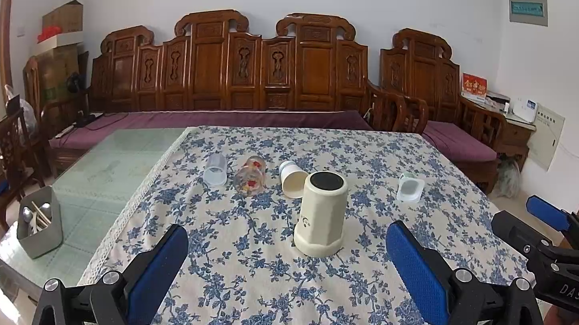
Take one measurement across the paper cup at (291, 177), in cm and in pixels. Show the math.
Real size ~ 7.7 cm
Edge pixels: (286, 195), (295, 163)
Size in the image = sqrt((295 - 286)**2 + (195 - 163)**2) = 33 px
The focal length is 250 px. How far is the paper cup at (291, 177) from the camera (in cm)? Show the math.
Distance = focal length * real size / size in the image = 250 * 7.7 / 33 = 58.3 cm
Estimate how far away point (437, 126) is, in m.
1.415
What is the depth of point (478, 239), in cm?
41.5
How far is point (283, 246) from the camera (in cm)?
43.0
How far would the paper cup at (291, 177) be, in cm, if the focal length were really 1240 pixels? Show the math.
Distance = focal length * real size / size in the image = 1240 * 7.7 / 33 = 289.3 cm
